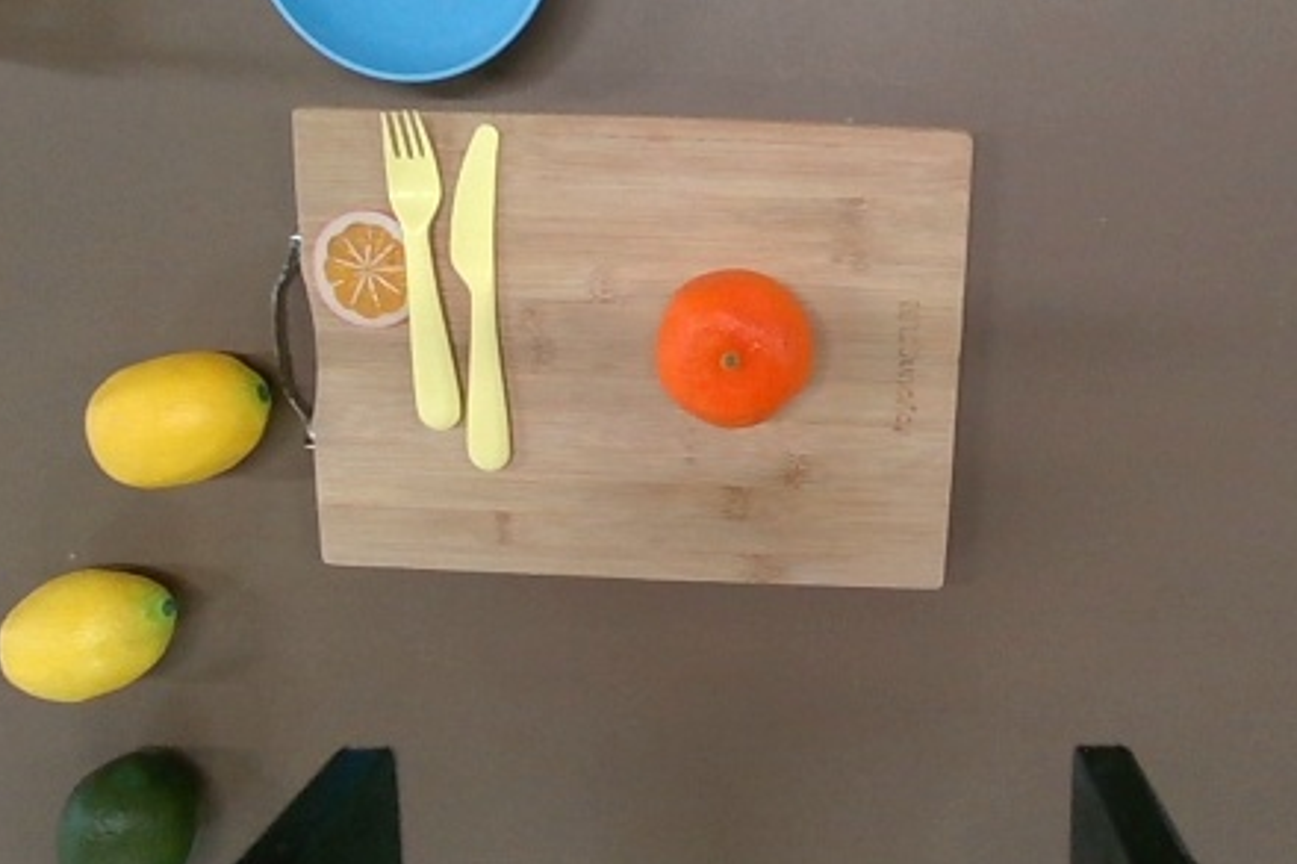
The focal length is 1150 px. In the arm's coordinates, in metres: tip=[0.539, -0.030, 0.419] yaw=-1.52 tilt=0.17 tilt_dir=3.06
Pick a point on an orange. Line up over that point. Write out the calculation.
Orange: pixel (738, 346)
Spot straight below the gripper: (807, 251)
Error right in the image ~ -0.031 m
Error up in the image ~ -0.031 m
Image right, in the arm's axes = (cos(yaw), sin(yaw)) = (cos(-1.52), sin(-1.52)) = (0.051, -0.999)
Image up, in the arm's axes = (-sin(yaw), cos(yaw)) = (0.999, 0.051)
Move = error right * image right + error up * image up = -0.031 * (0.051, -0.999) + (-0.031) * (0.999, 0.051) = (-0.033, 0.029) m
Goal = tip + move = (0.539, -0.030) + (-0.033, 0.029) = (0.506, -0.001) m
Distance to move = sqrt((-0.033)**2 + 0.029**2) = 0.044 m
Lined up already (within 0.02 m)? 0.044 >= 0.02, so no
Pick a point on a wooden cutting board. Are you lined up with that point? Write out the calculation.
Wooden cutting board: pixel (832, 222)
Spot straight below the gripper: (807, 251)
Error right in the image ~ 0.012 m
Error up in the image ~ 0.014 m
Image right, in the arm's axes = (cos(yaw), sin(yaw)) = (cos(-1.52), sin(-1.52)) = (0.051, -0.999)
Image up, in the arm's axes = (-sin(yaw), cos(yaw)) = (0.999, 0.051)
Move = error right * image right + error up * image up = 0.012 * (0.051, -0.999) + 0.014 * (0.999, 0.051) = (0.015, -0.011) m
Goal = tip + move = (0.539, -0.030) + (0.015, -0.011) = (0.554, -0.041) m
Distance to move = sqrt(0.015**2 + (-0.011)**2) = 0.019 m
Lined up (within 0.02 m)? 0.019 < 0.02, so yes
